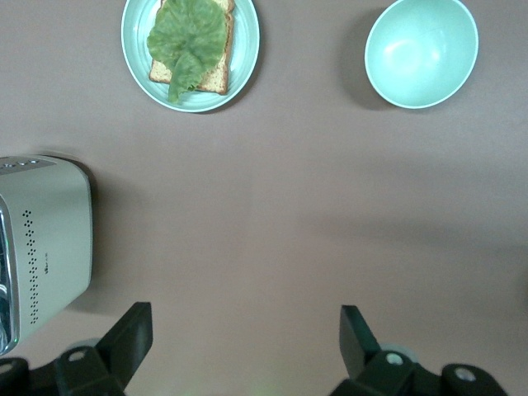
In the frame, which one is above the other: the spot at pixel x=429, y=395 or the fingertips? the fingertips
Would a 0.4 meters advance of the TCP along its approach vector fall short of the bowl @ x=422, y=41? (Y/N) N
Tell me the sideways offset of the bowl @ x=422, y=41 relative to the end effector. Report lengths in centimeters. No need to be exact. right: 22 centimeters
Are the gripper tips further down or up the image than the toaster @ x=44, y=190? down
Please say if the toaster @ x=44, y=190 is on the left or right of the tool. left
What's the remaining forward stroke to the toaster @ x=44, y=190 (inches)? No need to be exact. 11 inches
